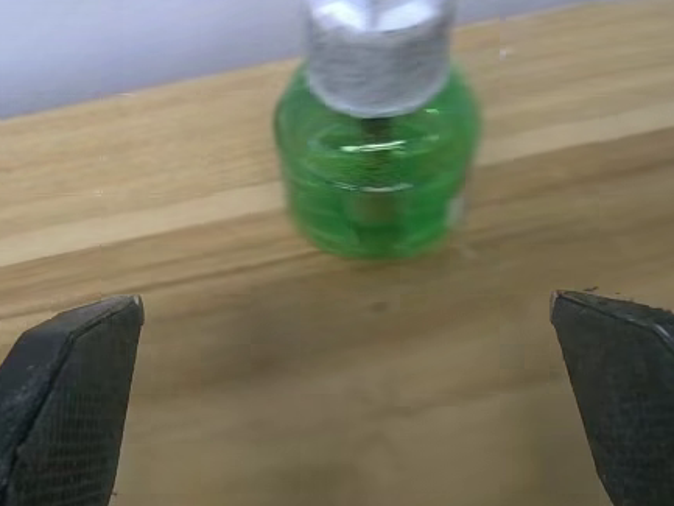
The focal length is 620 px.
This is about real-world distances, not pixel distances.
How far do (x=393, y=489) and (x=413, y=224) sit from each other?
5.5 cm

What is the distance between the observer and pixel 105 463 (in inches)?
2.92

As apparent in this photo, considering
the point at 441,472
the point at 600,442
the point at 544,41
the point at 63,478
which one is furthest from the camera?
the point at 544,41

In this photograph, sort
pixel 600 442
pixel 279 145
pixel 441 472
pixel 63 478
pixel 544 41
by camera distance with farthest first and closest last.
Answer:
pixel 544 41
pixel 279 145
pixel 441 472
pixel 600 442
pixel 63 478

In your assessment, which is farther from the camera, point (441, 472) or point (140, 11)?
point (140, 11)

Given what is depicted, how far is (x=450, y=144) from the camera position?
126 mm

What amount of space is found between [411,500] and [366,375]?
25 millimetres

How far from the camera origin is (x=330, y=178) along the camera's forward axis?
129 millimetres

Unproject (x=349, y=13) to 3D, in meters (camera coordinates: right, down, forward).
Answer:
(0.002, -0.040, 0.104)

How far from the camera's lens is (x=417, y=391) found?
11.8 centimetres

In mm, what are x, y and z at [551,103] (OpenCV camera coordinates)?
(54, -38, 160)

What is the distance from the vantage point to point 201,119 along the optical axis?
6.51 inches

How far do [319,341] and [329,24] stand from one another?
0.199 ft

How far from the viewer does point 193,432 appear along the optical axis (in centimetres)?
11.2

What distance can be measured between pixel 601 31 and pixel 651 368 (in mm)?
129

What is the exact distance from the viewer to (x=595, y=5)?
0.594 ft

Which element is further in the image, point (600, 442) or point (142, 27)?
point (142, 27)

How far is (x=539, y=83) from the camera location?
0.16 m

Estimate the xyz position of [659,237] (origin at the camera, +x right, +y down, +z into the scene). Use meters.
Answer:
(0.069, -0.003, 0.136)

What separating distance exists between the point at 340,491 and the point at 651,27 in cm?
15.1

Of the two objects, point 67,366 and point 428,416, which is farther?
point 428,416

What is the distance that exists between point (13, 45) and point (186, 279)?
0.10m

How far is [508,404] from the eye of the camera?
0.368 ft
